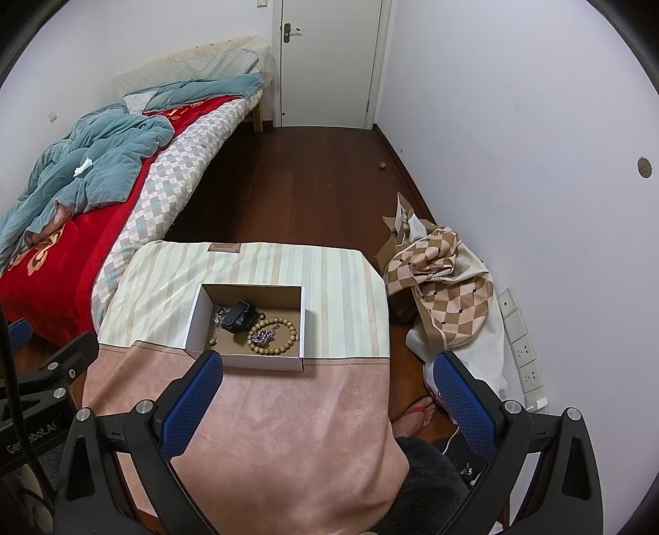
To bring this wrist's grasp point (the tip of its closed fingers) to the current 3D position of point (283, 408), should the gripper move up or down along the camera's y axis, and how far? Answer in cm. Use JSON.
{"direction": "down", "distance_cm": 15.9}

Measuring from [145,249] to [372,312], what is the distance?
1.801 ft

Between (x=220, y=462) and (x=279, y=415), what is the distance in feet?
0.414

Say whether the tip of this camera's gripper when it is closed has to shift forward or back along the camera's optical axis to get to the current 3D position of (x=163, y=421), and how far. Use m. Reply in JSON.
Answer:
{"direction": "back", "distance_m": 0.070}

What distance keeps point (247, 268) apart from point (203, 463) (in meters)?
0.371

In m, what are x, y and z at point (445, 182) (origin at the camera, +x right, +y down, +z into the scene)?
(0.568, -0.474, 1.077)

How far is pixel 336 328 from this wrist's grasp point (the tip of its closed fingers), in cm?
30.9

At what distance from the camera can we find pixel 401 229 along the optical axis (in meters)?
0.915

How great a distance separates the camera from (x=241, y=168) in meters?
1.538

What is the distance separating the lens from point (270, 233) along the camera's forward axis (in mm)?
1192

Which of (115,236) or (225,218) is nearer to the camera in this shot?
(115,236)

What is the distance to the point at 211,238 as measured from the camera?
1.147 metres

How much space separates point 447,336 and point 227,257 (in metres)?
0.616

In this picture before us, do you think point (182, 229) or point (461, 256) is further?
point (182, 229)

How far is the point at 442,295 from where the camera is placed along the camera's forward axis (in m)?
0.786

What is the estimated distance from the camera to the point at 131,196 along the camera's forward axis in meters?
0.564

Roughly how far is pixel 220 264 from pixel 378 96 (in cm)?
218.3

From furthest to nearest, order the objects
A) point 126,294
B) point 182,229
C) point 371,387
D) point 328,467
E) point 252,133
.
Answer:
point 252,133 → point 182,229 → point 126,294 → point 371,387 → point 328,467

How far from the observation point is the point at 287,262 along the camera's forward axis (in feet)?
1.674

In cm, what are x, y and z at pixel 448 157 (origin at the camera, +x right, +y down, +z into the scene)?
(57.1, -58.0, 100.3)

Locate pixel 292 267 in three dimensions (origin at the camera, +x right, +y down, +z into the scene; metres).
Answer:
(-0.070, -0.024, 0.504)

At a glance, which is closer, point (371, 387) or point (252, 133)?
point (371, 387)

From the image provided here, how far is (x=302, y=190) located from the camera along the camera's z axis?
4.644 ft

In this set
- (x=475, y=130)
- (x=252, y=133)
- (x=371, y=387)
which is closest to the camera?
(x=371, y=387)

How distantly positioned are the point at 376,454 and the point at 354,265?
351 mm

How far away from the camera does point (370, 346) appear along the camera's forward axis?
16.44 inches

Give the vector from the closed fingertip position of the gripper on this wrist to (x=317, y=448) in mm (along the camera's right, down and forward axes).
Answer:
(-16, 211, 184)
